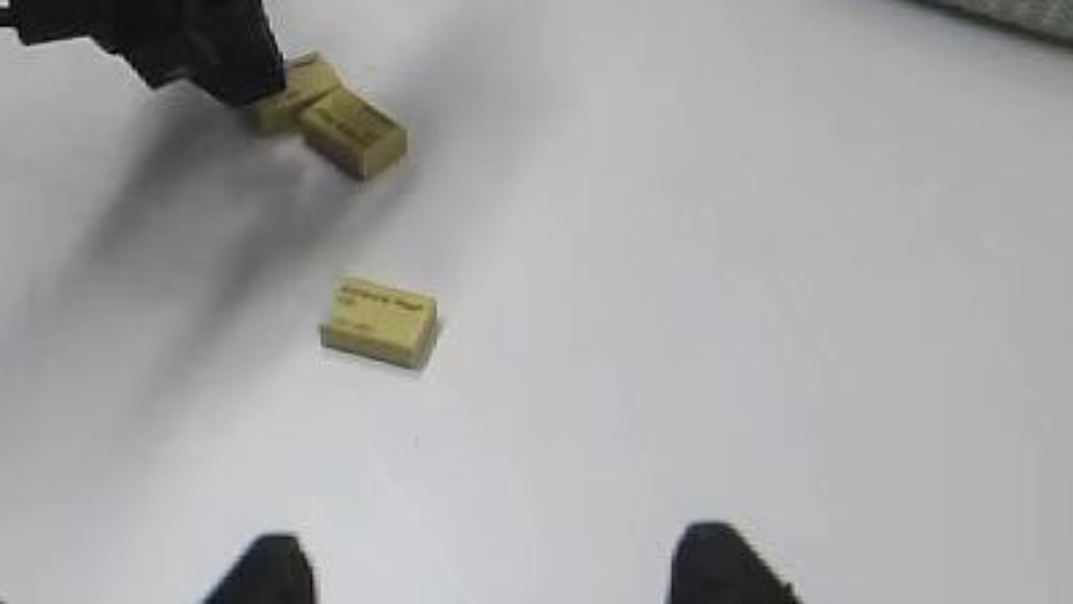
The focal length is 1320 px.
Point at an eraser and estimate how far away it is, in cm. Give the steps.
Pixel: (381, 322)
Opposite edges: (332, 309), (431, 335)
Apparent size = sqrt((431 - 332)**2 + (335 - 309)**2) = 102 px
Actual size ~ 3.1 cm
Distance = focal length * actual size / apparent size = 1320 * 3.1 / 102 = 40.1 cm
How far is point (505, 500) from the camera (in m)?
0.362
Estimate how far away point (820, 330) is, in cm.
39.7
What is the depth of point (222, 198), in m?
0.424
